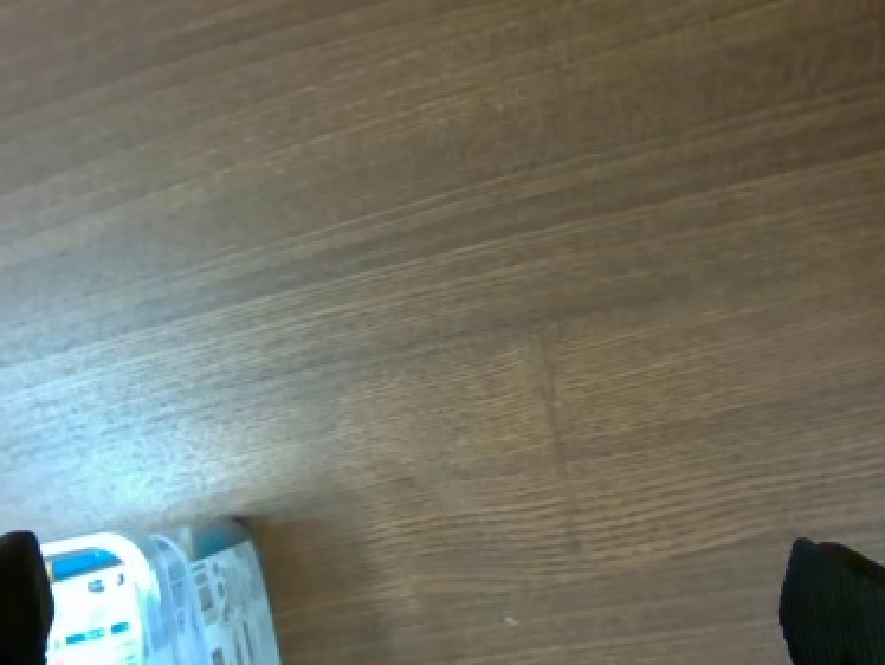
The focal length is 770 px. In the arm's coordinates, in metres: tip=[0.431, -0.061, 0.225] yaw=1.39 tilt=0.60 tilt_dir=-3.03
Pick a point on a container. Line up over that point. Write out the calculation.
Container: at (162, 637)
Spot straight below the gripper: (547, 456)
Offset right in the picture ≈ -0.132 m
Offset up in the picture ≈ -0.062 m
Picture right, in the arm's axes = (cos(yaw), sin(yaw)) = (cos(1.39), sin(1.39)) = (0.180, 0.984)
Picture up, in the arm's axes = (-sin(yaw), cos(yaw)) = (-0.984, 0.180)
Move = offset right × picture right + offset up × picture up = -0.132 × (0.180, 0.984) + (-0.062) × (-0.984, 0.180) = (0.037, -0.141) m
New position = tip + move = (0.431, -0.061) + (0.037, -0.141) = (0.468, -0.202) m
Distance to move = √(0.037² + (-0.141)²) = 0.146 m
Already lined up (within 0.02 m)? 0.146 ≥ 0.02, so no
